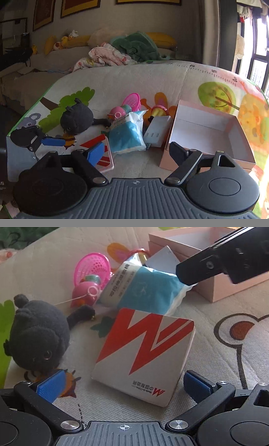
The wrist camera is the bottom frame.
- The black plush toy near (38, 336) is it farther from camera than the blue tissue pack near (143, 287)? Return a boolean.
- false
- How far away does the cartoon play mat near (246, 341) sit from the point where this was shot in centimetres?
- In camera coordinates, the cartoon play mat near (246, 341) has a depth of 17.6 centimetres.
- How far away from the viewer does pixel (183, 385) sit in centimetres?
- Looking through the camera, pixel (183, 385) is about 15.5 centimetres away.
